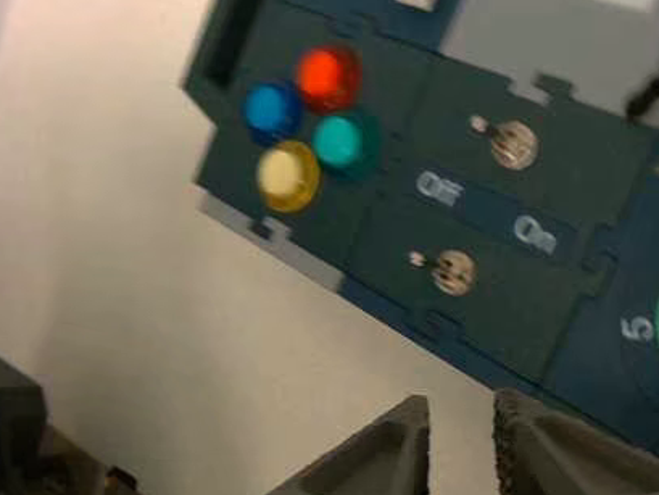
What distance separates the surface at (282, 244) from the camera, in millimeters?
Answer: 322
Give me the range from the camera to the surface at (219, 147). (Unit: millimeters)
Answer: 355
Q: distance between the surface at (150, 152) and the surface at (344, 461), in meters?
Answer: 0.461
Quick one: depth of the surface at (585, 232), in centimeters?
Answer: 23.4
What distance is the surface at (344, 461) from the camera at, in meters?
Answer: 0.098
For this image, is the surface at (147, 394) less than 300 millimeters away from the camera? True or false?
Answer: false
